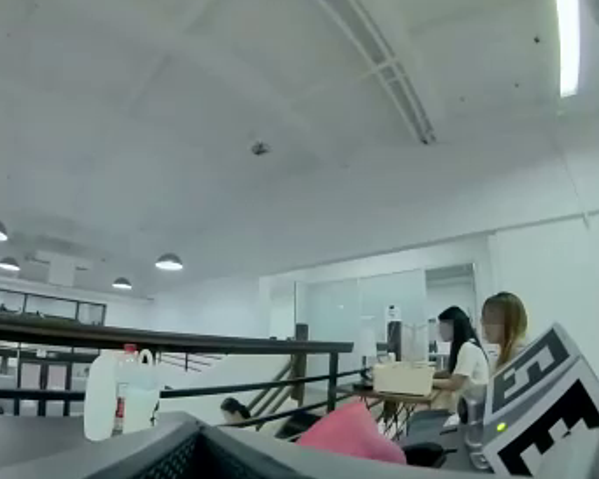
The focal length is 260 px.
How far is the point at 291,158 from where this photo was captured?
409.7 cm

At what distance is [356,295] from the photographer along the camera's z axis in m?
5.457

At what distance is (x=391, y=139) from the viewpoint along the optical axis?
12.311ft

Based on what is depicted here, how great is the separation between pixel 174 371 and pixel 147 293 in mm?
2183

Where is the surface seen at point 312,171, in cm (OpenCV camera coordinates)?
(22.8, -107.5, 437.6)

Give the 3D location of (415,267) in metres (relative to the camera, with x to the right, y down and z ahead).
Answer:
(2.130, 0.455, 5.009)

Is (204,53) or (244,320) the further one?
(244,320)

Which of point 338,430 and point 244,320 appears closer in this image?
point 338,430

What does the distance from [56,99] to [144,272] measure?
16.200 ft

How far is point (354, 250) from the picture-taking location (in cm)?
374.0

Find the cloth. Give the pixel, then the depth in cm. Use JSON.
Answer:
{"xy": [352, 432], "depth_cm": 19.3}

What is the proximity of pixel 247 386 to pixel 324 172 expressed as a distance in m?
3.599

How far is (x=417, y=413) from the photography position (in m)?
1.876

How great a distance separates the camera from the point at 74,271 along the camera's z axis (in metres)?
4.826

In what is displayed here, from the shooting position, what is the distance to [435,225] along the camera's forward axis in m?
3.242

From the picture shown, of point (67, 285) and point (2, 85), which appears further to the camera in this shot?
point (67, 285)

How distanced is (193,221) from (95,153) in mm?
2615

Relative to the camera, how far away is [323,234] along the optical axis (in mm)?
4036
